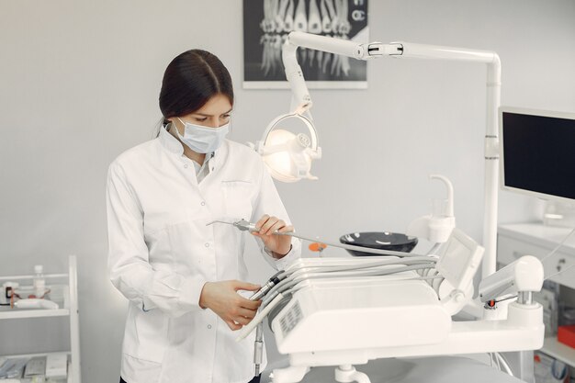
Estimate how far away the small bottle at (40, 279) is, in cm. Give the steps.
Edges: (38, 264), (40, 297)
True span ≈ 10.5 cm
Apparent span = sqrt((40 - 38)^2 + (297 - 264)^2) = 33 px
Focal length ≈ 740 px
Depth = focal length * true span / apparent span = 740 * 10.5 / 33 = 235.5 cm
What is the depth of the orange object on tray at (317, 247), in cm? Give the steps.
Edges: (308, 246), (326, 247)
True span ≈ 5.5 cm
Apparent span = sqrt((326 - 308)^2 + (247 - 246)^2) = 18 px
Depth = focal length * true span / apparent span = 740 * 5.5 / 18 = 226.1 cm
